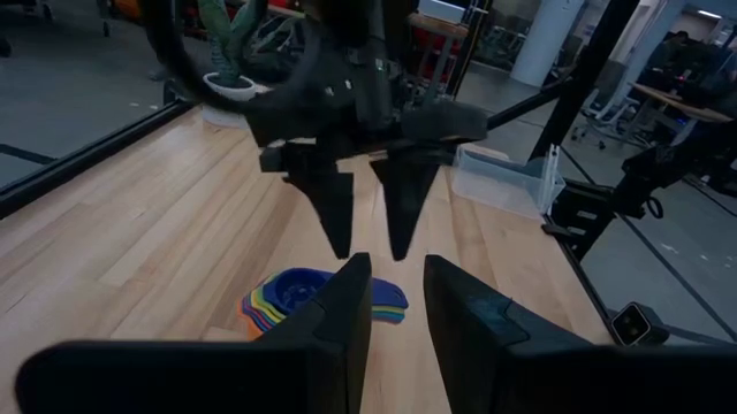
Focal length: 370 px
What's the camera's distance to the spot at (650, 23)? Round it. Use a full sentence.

The spot at (650, 23) is at a depth of 430 cm.

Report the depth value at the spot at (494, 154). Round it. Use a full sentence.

Seen from the camera, the spot at (494, 154) lies at a depth of 91 cm.

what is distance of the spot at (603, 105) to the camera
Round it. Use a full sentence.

The spot at (603, 105) has a depth from the camera of 474 cm.

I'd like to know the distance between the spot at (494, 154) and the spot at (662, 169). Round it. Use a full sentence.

Measured point to point, the spot at (494, 154) and the spot at (662, 169) are 34 cm apart.

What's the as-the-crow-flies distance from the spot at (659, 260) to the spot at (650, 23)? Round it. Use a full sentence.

Going straight from the spot at (659, 260) to the spot at (650, 23) covers 329 cm.

